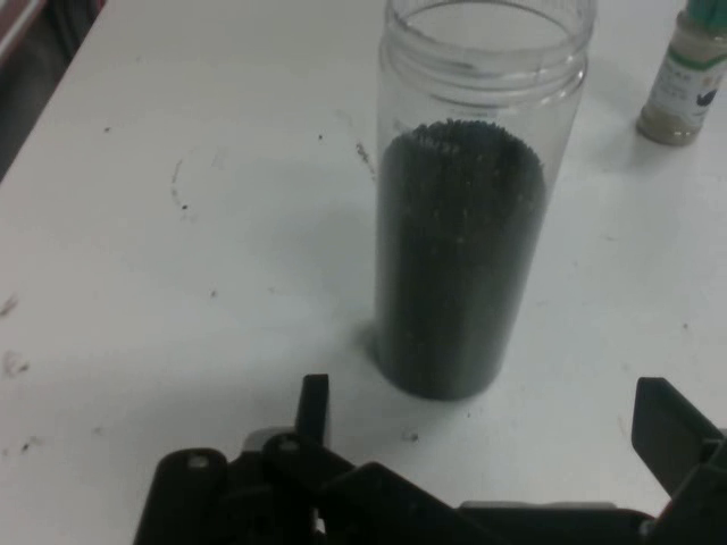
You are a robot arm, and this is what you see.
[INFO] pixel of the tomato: not found
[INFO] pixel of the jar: (471, 215)
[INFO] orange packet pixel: not in this picture
